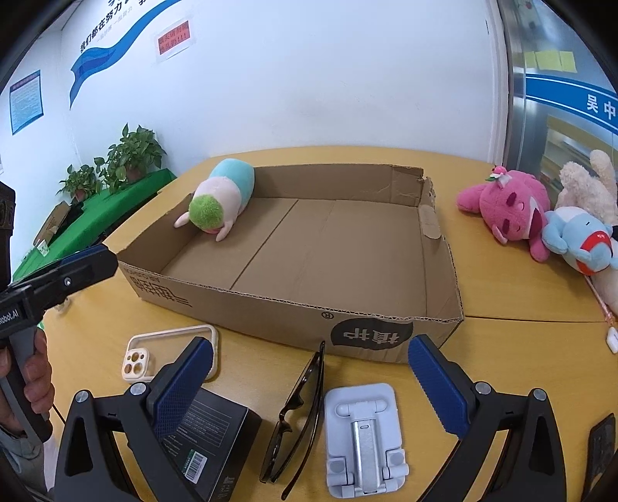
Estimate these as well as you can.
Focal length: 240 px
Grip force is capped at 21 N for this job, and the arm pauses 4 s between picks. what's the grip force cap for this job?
The grip force cap is 21 N.
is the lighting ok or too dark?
Bright and evenly lit
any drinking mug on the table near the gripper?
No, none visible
what is distance of the light blue phone stand at (x=363, y=436) to the camera
Report lengths in centimeters.
15.1 centimetres
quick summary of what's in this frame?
A gripper is over a wooden table with an open cardboard box, several plush toys, sunglasses, a phone case, a dark box and a folded stand.
i need the depth for the point at (x=209, y=436)
Report lengths in centimeters.
13.7 centimetres
How far is the spot at (x=297, y=373) to the shallow cardboard box at (x=270, y=313), in centimeters?
7.5 centimetres
